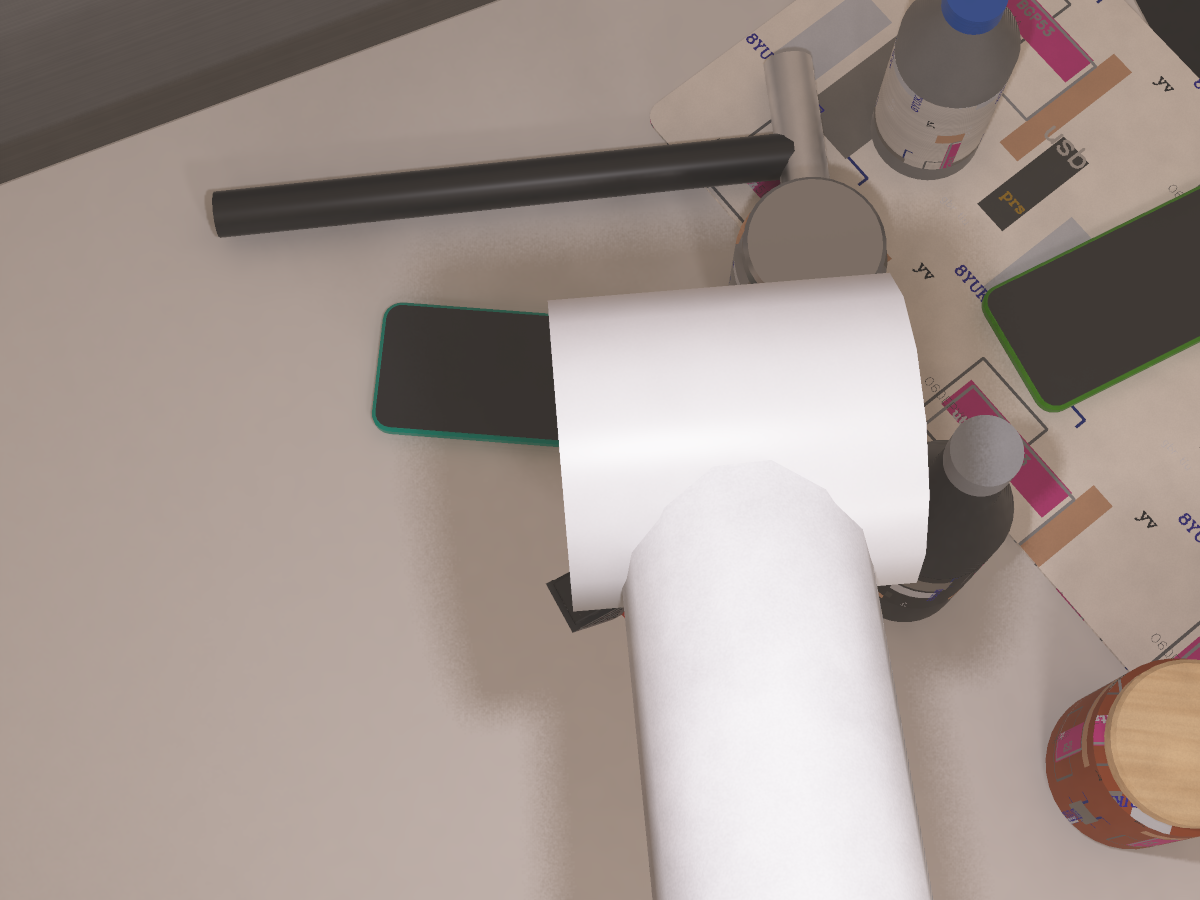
[INFO] front-most of the hammer at pixel <552, 174>, the spot at <882, 702>: spot at <882, 702>
[INFO] camera depth of the spot at <717, 207> (mm): 1047
[INFO] Euclidean the hammer at pixel <552, 174>–the bottle at pixel <943, 84> (mm): 213
[INFO] point-to-point distance the spot at <882, 702>–the spot at <717, 207> (mm): 563
[INFO] far object the spot at <863, 304> vs the spot at <340, 199>: spot at <340, 199>
